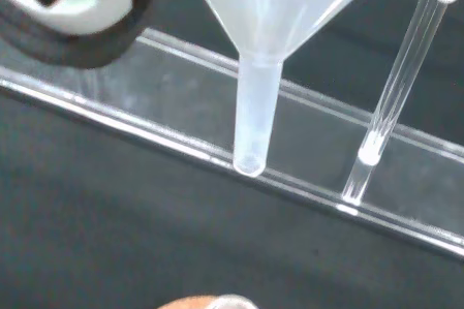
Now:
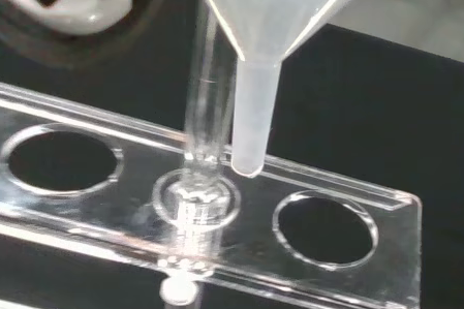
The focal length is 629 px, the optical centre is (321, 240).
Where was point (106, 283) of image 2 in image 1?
[304, 64]
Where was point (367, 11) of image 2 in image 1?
out of view
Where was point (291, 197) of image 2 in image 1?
out of view
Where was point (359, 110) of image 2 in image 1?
out of view
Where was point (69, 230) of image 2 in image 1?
out of view
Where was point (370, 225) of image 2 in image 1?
out of view
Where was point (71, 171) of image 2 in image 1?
out of view
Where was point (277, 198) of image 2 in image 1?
out of view
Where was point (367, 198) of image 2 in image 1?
out of view
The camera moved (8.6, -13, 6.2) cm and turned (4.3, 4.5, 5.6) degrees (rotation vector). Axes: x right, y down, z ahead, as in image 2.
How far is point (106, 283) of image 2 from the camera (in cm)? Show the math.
In image 1: (304, 64)
Lens distortion: small
Without the rotation = (304, 64) rotated by (-4.3, -4.5, -5.6) degrees = (240, 118)
Parallax in y = 118 - 283 = -165 px
Pixels from centre = 118 - 240 = -122 px
Depth = (focal length * move down - pixels from centre * move ahead) / parallax = (629 * (-13) - (-122) * 6.2) / (-165) = (-8177 - (-756.4)) / (-165) = -7420.6 / (-165) = 45.0 cm
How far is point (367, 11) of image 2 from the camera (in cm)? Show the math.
In image 1: out of view, so can't triangulate
Estimated depth: about 83.1 cm
